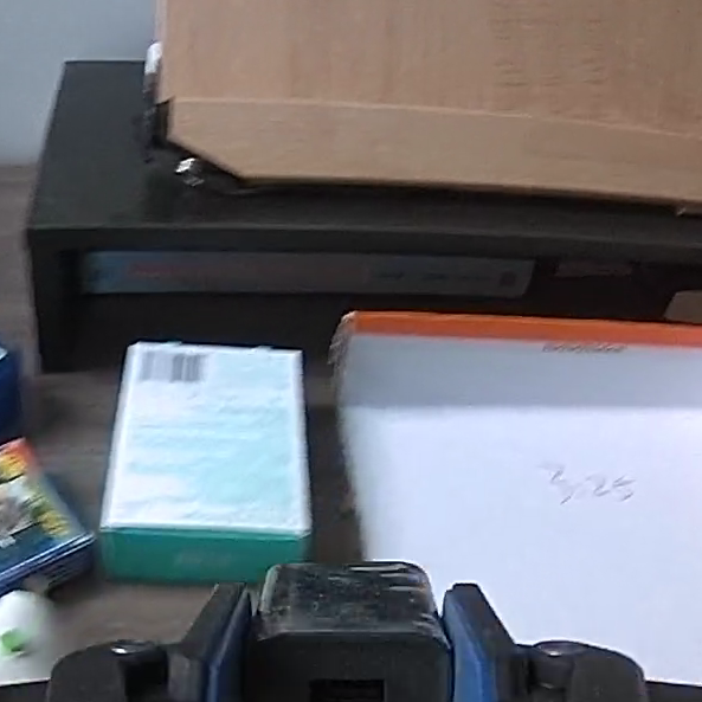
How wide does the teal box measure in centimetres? roughly 7.1 centimetres
